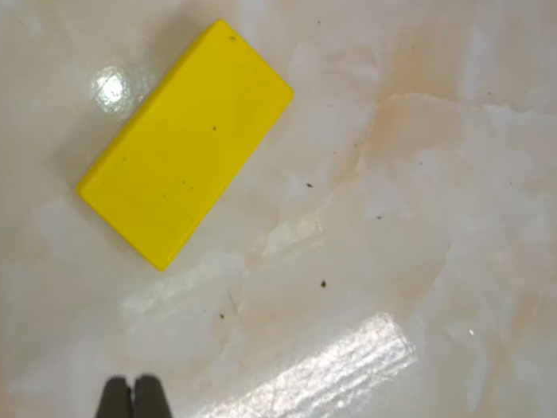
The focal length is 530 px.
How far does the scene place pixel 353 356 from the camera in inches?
7.26

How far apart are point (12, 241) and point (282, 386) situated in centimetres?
8.9

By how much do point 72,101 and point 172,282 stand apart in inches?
2.21

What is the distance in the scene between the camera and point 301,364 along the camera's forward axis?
0.580ft

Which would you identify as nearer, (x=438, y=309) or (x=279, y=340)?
(x=279, y=340)

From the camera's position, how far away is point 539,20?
213 millimetres

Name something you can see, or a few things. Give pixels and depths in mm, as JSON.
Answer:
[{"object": "yellow block", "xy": [185, 142], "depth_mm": 140}]

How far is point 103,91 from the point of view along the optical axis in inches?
5.66

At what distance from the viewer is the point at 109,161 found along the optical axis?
13.0 centimetres

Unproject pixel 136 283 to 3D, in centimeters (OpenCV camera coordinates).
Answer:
(-4.1, 2.0, 15.2)

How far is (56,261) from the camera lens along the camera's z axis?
0.14 m

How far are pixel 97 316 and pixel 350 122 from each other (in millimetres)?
96

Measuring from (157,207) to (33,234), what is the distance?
0.116ft

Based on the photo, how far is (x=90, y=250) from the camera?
0.14m

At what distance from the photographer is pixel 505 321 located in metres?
0.21

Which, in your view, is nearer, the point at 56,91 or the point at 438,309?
the point at 56,91

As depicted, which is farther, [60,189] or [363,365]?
[363,365]

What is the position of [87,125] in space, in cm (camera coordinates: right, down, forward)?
(-5.4, -2.1, 14.2)
